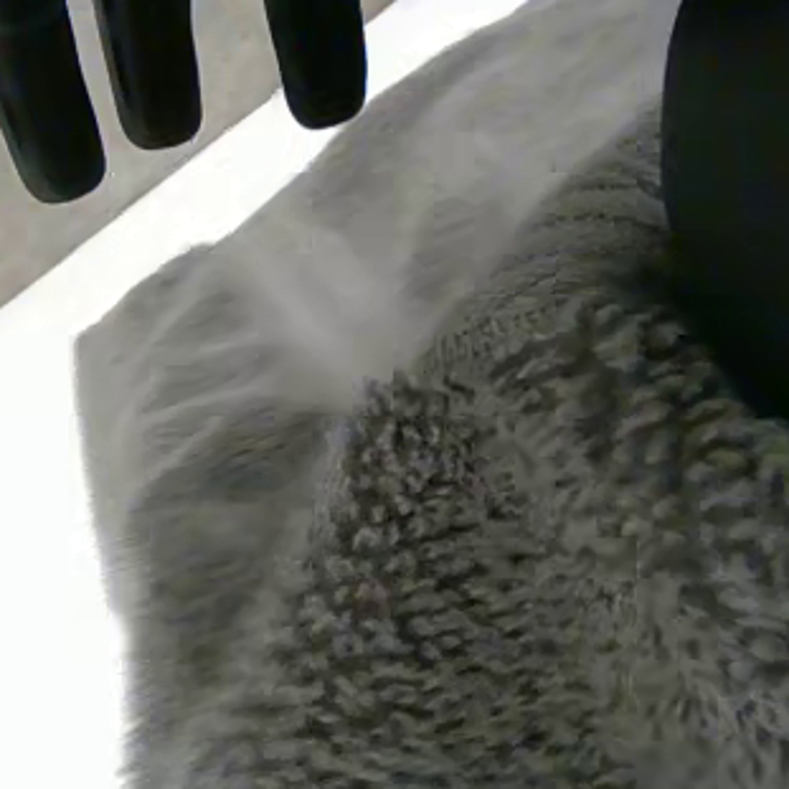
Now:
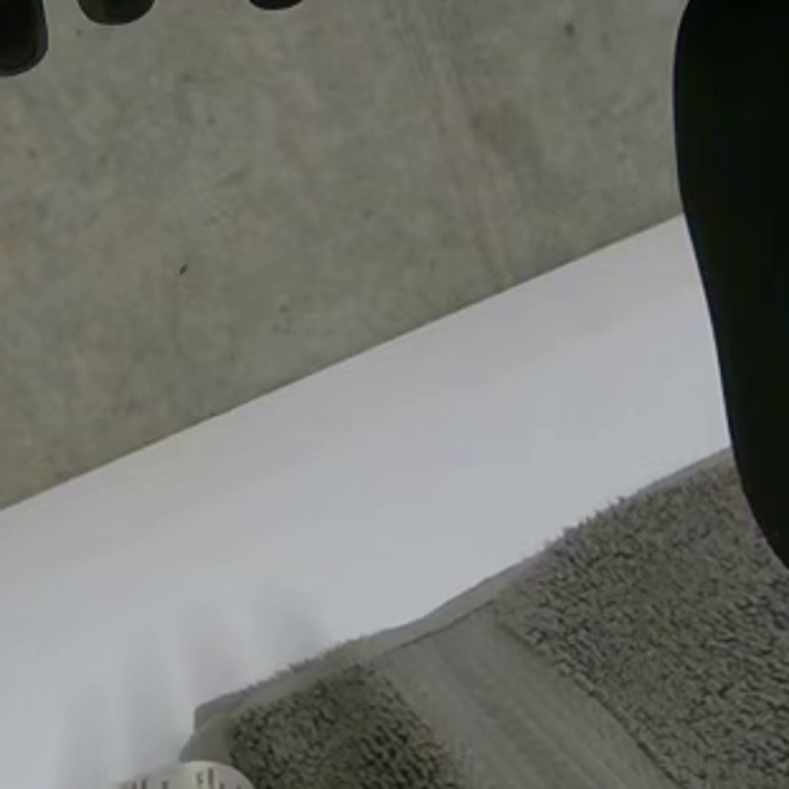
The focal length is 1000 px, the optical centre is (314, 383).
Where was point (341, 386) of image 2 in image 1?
[190, 181]
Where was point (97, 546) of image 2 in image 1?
out of view
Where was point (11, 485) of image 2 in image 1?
out of view
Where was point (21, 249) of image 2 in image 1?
out of view
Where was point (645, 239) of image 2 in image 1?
out of view
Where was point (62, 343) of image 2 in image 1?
out of view
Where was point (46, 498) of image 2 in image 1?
out of view
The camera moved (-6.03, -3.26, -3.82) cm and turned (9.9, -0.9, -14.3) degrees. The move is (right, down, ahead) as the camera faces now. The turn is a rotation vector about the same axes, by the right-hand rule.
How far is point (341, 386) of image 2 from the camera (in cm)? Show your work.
In image 1: (190, 181)
Lens distortion: small
With the camera's turn undone = (190, 181) rotated by (-9.9, 0.9, 14.3) degrees = (240, 333)
Shift in x = 240 - 341 = -101 px
Pixels from centre = 240 - 314 = -74 px
Depth = (focal length · move right - pixels from centre · move ahead) / shift = (1000 · (-6.03) - (-74) · (-3.82)) / (-101) = (-6030 - 282.68) / (-101) = -6312.68 / (-101) = 62.5 cm
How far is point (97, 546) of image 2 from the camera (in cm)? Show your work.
In image 1: out of view, so can't triangulate
Depth by eye ≈ 51.6 cm
